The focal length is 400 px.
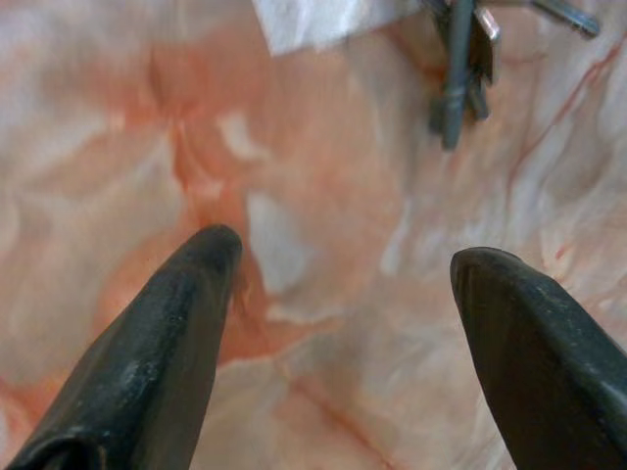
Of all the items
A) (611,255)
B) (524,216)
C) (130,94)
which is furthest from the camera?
(611,255)

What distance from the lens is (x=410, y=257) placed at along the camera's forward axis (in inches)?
6.10

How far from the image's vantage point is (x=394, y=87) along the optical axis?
121 millimetres

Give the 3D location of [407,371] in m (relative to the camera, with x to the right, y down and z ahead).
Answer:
(0.041, 0.063, 0.183)

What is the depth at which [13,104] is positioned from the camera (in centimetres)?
7.7

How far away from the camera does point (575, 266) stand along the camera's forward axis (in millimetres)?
246

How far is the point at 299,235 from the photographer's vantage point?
123mm

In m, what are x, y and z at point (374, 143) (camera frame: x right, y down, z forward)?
(0.018, -0.028, 0.125)

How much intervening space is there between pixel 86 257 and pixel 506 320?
0.09m

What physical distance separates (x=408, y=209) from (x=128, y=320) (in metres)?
0.10

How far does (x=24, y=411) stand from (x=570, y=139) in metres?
0.23

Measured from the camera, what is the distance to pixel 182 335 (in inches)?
2.47

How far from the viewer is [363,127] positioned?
12.1 cm

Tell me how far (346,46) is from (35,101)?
0.07m

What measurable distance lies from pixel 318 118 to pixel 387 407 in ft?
0.45

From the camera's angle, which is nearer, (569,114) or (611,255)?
(569,114)

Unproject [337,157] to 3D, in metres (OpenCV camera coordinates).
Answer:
(0.006, -0.023, 0.120)

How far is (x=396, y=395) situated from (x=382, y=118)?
128 millimetres

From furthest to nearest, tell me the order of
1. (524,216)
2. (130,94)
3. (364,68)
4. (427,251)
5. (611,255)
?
(611,255) → (524,216) → (427,251) → (364,68) → (130,94)

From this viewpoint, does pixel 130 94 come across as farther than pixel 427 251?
No

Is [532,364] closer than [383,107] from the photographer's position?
Yes

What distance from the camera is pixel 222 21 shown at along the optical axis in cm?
9.2

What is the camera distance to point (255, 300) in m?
0.12
